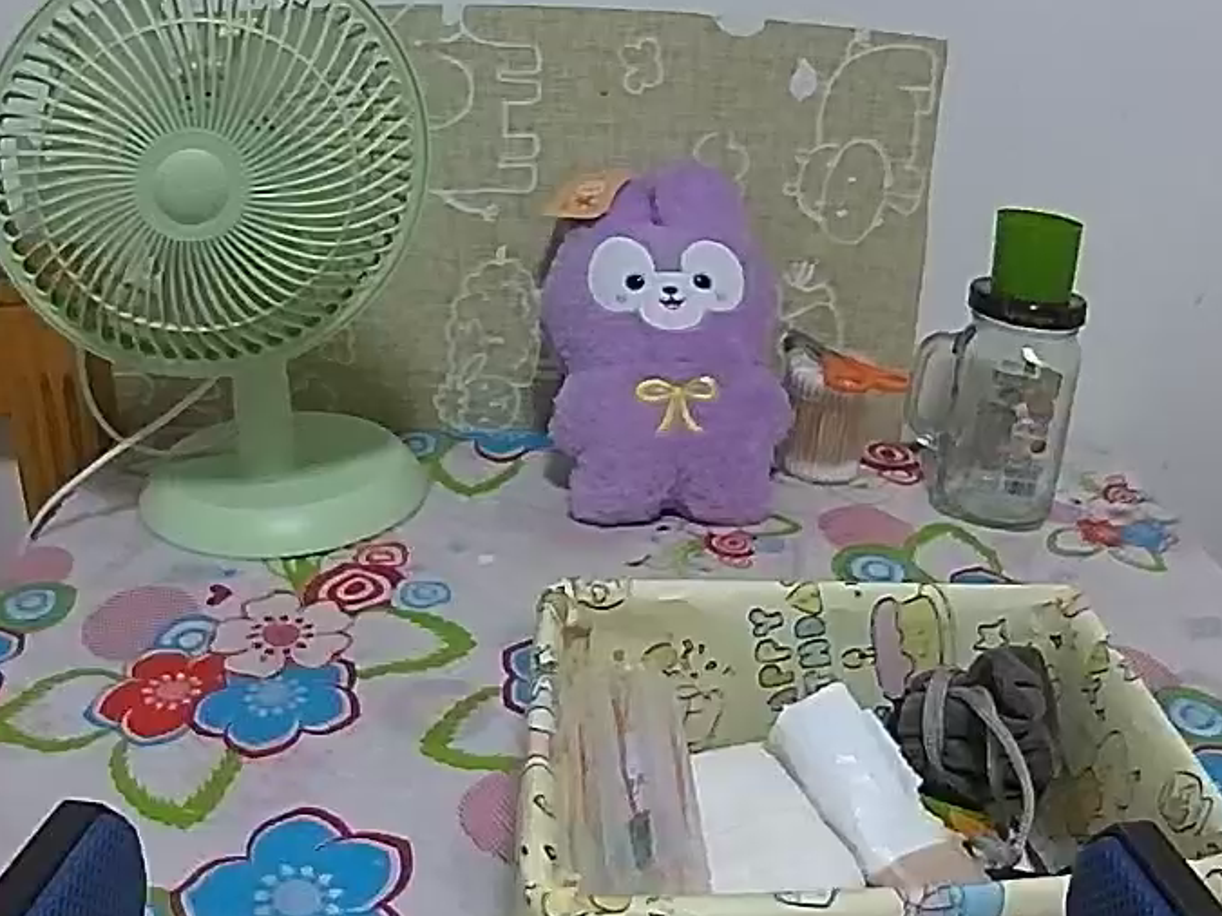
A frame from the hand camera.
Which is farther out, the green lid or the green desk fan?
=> green lid
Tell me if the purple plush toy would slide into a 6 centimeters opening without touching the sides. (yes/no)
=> no
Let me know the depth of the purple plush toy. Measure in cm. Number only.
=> 62.6
